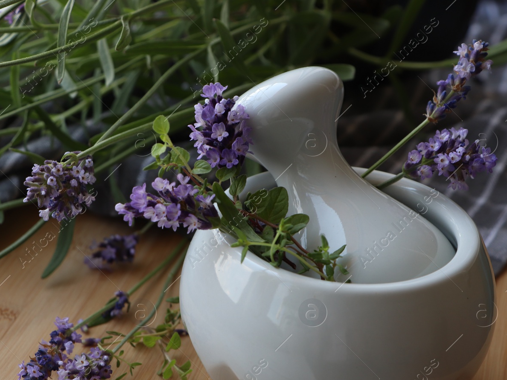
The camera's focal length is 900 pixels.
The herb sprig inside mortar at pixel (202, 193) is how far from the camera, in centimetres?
It's 29.6 cm away.
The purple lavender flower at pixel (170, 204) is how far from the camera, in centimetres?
It's 28.6 cm away.
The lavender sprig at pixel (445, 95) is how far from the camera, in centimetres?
It's 33.0 cm away.
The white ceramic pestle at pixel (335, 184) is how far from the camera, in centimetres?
It's 32.1 cm away.
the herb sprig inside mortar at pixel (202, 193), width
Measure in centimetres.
Something like 3.6 cm.
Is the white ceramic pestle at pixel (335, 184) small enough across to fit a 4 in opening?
Yes
